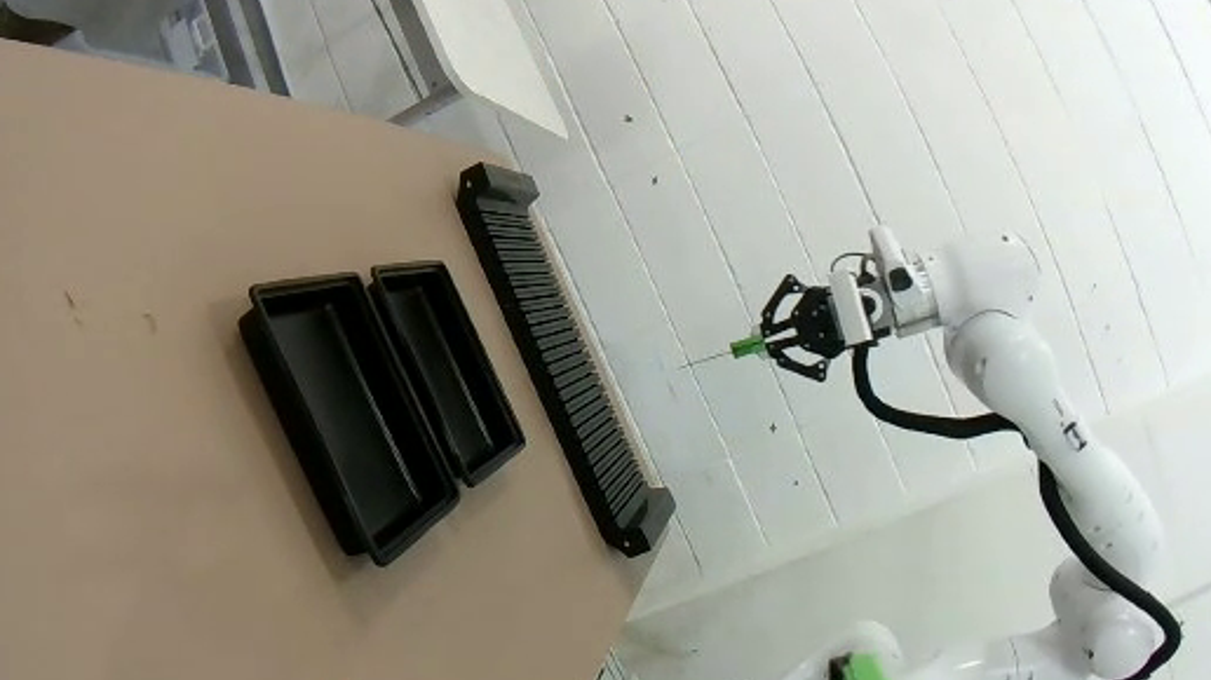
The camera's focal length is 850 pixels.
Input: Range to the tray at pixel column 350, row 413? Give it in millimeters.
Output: Depth: 573 millimeters.
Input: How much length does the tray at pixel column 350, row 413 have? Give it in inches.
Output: 7.4 inches end to end.
